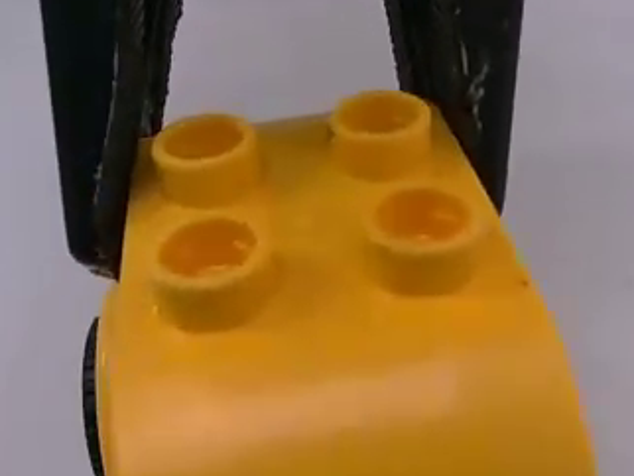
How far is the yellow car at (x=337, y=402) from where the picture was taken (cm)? 5.6 centimetres
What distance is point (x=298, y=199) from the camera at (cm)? 7.3 centimetres
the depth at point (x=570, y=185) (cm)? 16.8 centimetres
